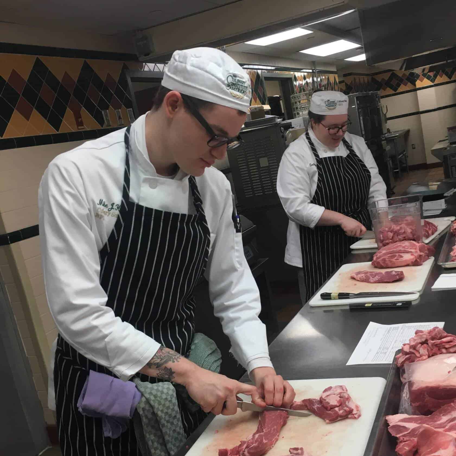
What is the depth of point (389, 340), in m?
1.75
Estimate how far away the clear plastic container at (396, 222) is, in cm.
279.3
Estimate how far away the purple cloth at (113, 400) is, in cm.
154.8
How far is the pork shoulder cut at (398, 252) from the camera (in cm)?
254.3
